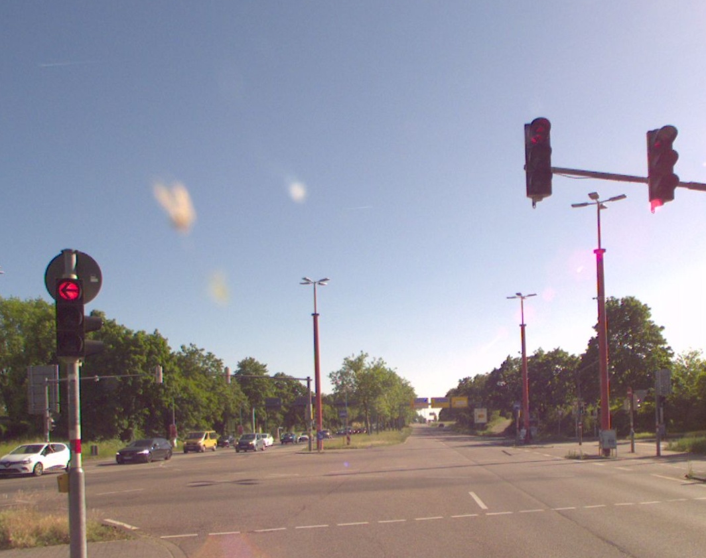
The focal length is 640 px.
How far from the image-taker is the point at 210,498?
48.0 ft

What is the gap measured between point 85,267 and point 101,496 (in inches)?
426

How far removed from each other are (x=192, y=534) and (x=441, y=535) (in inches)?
152

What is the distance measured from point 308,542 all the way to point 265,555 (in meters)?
1.11

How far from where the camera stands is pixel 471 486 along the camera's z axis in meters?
16.0

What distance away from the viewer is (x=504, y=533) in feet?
29.1

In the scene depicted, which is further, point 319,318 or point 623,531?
point 319,318

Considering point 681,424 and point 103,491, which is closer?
point 103,491

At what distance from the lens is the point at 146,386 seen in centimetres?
6491

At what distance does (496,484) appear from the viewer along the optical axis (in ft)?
53.7

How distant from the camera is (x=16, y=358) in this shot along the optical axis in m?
77.6

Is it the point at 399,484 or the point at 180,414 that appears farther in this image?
the point at 180,414

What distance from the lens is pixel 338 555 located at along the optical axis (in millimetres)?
7456

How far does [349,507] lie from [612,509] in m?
5.03

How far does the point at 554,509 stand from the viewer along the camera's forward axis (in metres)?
11.1

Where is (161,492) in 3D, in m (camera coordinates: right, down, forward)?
(-4.95, 5.46, 16.29)

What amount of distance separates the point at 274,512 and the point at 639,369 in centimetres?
5958

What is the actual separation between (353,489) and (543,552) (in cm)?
915

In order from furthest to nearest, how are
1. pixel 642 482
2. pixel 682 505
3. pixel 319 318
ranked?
1. pixel 319 318
2. pixel 642 482
3. pixel 682 505

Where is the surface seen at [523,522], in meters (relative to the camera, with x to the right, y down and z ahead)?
(2.78, 3.85, 9.73)

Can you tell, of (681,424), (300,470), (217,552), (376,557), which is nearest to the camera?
(376,557)

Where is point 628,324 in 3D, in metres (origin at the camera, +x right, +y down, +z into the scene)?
(27.67, 4.48, 63.28)

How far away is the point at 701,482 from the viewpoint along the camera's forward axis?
1540 cm
